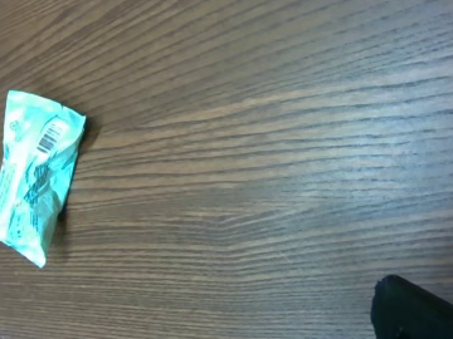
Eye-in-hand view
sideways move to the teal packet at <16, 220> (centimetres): left: 12.7
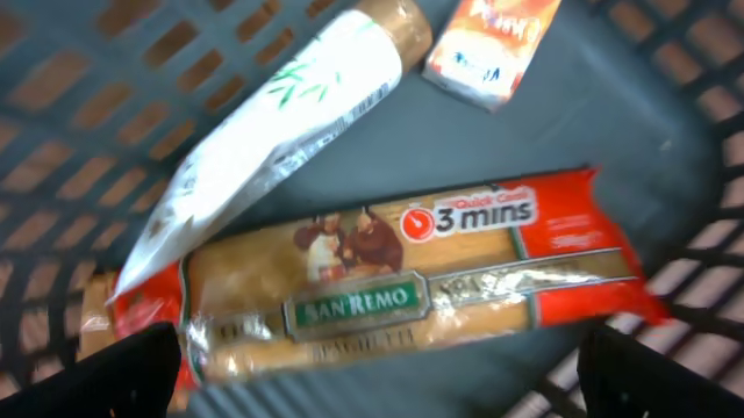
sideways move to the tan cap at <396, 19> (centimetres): right: 1.3
